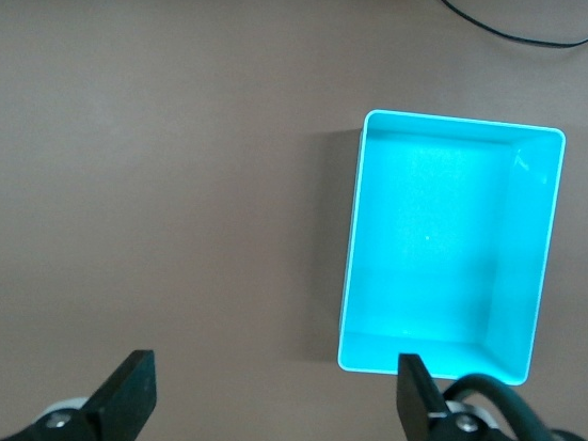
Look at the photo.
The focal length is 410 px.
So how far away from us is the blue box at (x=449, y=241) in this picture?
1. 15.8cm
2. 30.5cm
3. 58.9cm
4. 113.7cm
3
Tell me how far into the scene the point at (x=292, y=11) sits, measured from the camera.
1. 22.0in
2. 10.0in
1
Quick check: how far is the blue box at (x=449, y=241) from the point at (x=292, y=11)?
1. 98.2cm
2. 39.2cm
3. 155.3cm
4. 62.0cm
2
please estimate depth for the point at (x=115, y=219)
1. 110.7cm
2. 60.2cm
2
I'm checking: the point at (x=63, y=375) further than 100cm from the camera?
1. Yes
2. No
2
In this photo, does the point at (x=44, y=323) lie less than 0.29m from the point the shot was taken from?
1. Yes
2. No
2
